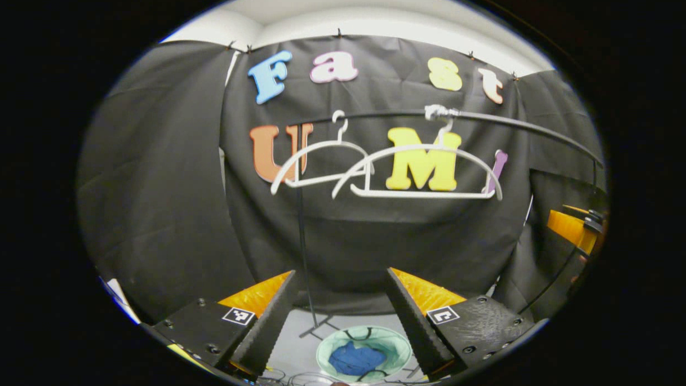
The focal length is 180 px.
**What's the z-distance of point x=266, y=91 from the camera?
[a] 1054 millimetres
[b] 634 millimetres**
[b]

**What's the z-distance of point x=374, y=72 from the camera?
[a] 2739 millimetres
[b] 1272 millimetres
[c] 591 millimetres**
[c]

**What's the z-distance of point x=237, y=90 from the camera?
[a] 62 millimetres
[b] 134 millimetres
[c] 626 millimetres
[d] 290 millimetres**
[c]

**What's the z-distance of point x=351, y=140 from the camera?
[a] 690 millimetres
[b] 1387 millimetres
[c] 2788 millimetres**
[a]

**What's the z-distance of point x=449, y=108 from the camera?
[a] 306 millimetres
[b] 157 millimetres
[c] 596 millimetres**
[c]

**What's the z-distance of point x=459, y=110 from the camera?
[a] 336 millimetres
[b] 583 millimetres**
[b]

